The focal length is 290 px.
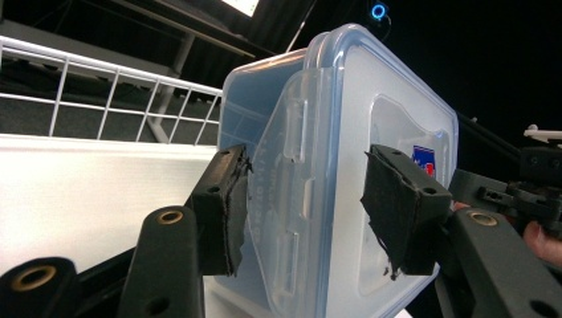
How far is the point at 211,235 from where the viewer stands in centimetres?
7.7

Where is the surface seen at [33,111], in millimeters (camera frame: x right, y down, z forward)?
(-1193, -228, 1376)

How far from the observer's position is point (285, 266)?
10.4 cm

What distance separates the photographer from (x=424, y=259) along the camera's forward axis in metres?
0.074

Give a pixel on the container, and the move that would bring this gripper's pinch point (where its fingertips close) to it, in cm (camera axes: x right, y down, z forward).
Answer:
(345, 164), offset (1.3, 0.0, -0.8)

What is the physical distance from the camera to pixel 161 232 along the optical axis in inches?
2.42

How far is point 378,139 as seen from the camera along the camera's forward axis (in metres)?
0.145

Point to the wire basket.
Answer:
(100, 85)

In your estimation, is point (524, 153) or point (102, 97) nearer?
point (524, 153)

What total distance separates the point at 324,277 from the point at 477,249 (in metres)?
0.054

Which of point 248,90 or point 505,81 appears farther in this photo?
point 505,81

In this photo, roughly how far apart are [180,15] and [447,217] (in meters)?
1.263

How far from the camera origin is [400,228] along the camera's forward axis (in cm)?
7.7

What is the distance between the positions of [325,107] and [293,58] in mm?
26

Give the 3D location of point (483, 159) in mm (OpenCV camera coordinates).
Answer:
(750, 1, 1061)

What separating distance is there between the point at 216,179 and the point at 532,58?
4.805 ft

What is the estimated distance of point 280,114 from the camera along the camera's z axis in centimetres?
10.1

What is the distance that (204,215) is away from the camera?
0.246ft
